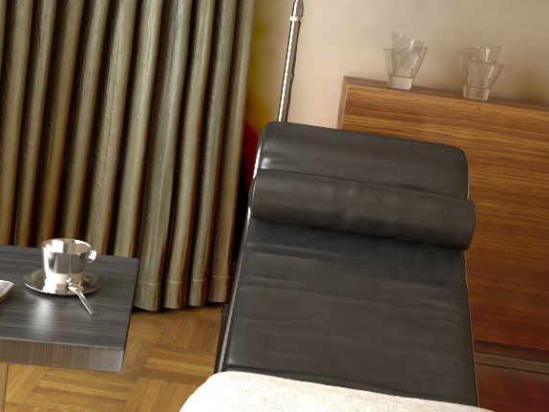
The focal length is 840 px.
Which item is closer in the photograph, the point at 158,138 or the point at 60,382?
the point at 60,382

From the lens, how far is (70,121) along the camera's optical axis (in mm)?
2736

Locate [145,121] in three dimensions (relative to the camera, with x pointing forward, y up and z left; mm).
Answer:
(2807, 282, 432)

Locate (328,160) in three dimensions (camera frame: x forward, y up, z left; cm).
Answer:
(226, 12, -15)

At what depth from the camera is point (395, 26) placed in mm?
3179

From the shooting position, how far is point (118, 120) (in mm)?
2773

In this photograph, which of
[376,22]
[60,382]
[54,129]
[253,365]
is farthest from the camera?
[376,22]

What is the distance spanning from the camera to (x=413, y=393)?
1881 mm

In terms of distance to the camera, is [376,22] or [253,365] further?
[376,22]

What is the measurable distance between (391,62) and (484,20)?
519 mm

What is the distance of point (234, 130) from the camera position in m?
3.05

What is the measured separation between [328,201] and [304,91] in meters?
1.22

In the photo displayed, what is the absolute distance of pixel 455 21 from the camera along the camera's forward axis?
10.4 ft

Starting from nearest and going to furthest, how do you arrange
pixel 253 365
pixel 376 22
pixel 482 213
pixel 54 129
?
1. pixel 253 365
2. pixel 54 129
3. pixel 482 213
4. pixel 376 22

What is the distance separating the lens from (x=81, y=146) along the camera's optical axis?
2.73 metres

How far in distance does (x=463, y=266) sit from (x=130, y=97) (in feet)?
4.16

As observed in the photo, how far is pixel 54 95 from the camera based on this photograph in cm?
262

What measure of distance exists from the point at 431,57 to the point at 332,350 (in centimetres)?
161

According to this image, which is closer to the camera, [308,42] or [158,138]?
[158,138]

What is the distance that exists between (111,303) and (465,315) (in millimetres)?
879

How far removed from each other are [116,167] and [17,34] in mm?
586

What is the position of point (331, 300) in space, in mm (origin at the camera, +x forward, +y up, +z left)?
(2045, -222, -136)

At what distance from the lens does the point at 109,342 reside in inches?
57.1
